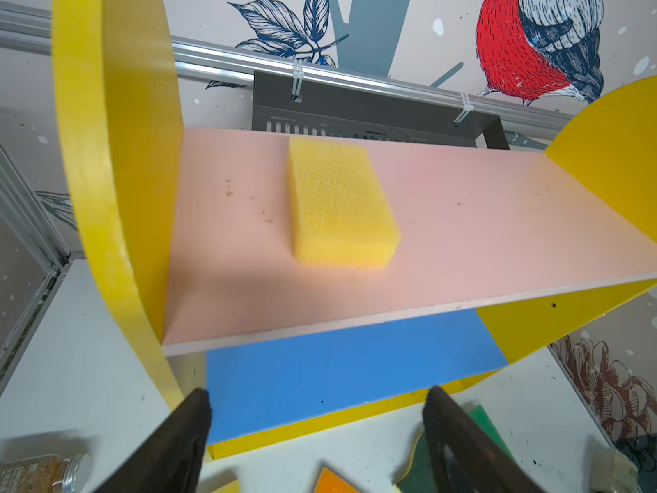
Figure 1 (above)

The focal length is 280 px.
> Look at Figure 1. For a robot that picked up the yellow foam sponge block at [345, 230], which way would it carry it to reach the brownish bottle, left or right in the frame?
left
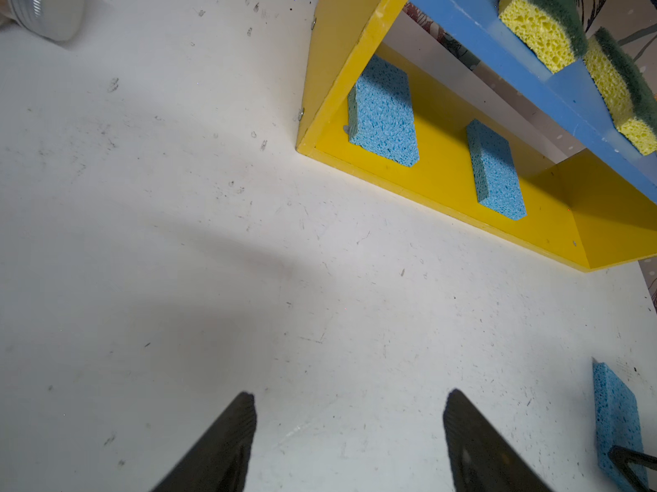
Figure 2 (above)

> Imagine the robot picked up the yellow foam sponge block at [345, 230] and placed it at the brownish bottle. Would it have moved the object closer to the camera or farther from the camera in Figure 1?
farther
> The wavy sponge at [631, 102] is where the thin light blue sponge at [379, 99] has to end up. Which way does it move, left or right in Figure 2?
right
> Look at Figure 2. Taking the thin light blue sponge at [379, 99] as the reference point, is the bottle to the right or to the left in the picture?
left
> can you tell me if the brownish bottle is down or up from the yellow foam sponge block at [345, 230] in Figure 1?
down
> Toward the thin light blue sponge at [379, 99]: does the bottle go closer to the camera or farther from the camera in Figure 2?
farther
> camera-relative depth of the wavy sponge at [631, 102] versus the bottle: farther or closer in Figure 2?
farther
